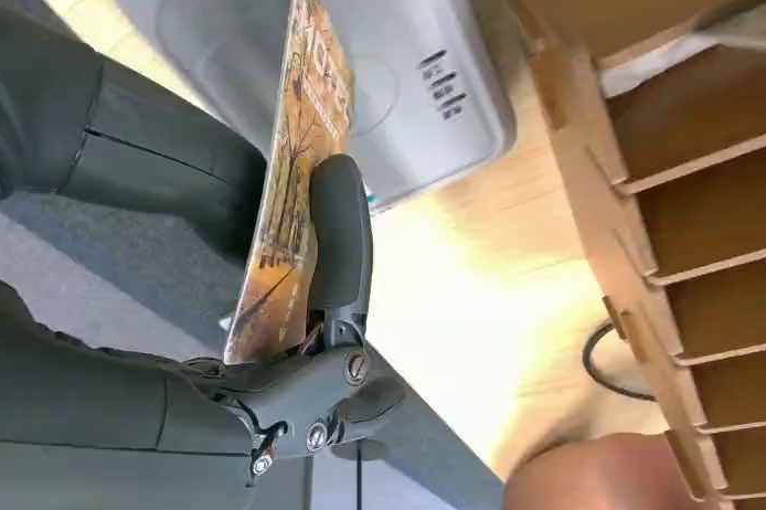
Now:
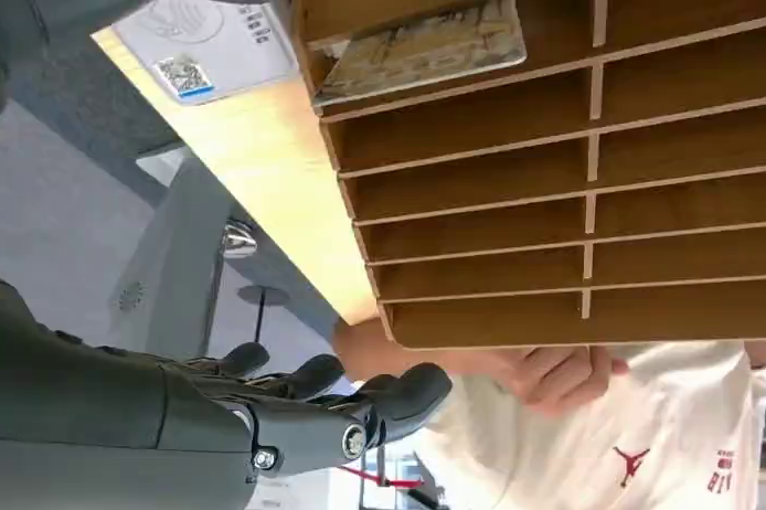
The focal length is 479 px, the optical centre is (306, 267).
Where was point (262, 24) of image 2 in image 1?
[454, 89]
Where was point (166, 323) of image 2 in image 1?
[265, 498]
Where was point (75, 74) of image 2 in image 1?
[161, 247]
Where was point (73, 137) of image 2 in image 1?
[160, 306]
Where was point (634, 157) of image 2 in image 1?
out of view
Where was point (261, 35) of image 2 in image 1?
[450, 107]
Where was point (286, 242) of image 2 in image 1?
[436, 393]
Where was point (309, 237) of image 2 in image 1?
[467, 384]
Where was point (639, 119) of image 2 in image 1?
out of view
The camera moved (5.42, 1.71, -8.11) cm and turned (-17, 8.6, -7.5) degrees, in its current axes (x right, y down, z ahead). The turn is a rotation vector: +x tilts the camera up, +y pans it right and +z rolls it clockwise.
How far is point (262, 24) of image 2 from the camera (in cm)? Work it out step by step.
Same point in image 1: (454, 89)
Lens distortion: small
With the camera's turn undone = (454, 89) rotated by (17, -8.6, 7.5) degrees = (430, -66)
Shift in x = 430 - 262 = 168 px
Pixels from centre = 430 - 306 = 124 px
Depth = (focal length * move right - pixels from centre * move ahead) / shift = (479 * 5.42 - 124 * (-8.11)) / 168 = (2596.18 - (-1005.64)) / 168 = 3601.82 / 168 = 21.4 cm
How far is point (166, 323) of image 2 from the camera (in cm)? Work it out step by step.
Same point in image 1: (265, 498)
Lens distortion: small
With the camera's turn undone = (265, 498) rotated by (17, -8.6, 7.5) degrees = (178, 333)
Shift in x = 178 - 166 = 12 px
Pixels from centre = 178 - 306 = -128 px
Depth = (focal length * move right - pixels from centre * move ahead) / shift = (479 * 5.42 - (-128) * (-8.11)) / 12 = (2596.18 - 1038.08) / 12 = 1558.1 / 12 = 129.8 cm
